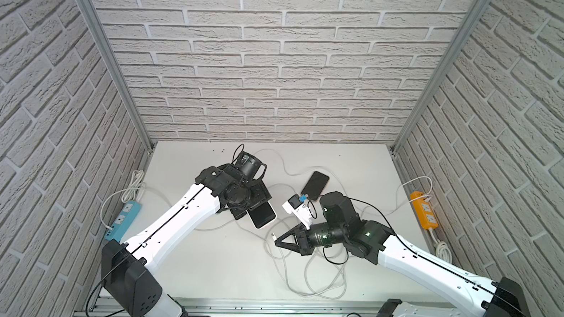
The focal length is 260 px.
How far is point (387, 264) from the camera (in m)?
0.528
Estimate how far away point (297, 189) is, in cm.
107.2
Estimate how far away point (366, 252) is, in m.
0.550
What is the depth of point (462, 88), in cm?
86.4
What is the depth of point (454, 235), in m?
0.896
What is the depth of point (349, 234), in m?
0.585
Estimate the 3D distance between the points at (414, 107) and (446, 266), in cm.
82.0
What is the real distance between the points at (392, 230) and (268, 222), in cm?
32.5
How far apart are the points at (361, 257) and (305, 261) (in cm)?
35.5
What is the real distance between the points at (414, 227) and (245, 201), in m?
0.719
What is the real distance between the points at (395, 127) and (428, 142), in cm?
16.8
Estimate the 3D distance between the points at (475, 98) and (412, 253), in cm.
62.5
